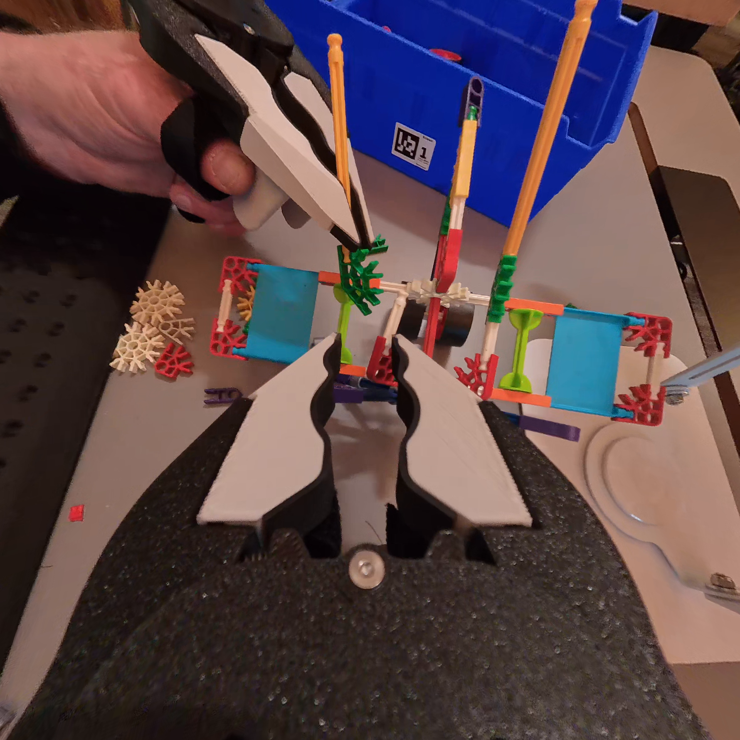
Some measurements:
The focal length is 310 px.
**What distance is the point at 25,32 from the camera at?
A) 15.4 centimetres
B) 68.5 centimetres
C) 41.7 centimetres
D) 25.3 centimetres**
A

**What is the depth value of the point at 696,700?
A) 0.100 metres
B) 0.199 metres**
B

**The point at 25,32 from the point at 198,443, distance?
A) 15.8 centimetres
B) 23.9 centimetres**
B

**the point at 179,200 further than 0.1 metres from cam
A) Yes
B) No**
A

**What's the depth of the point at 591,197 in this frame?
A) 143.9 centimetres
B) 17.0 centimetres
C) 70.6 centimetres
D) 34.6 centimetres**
D

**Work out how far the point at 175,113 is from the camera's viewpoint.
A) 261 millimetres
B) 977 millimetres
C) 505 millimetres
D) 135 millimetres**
D

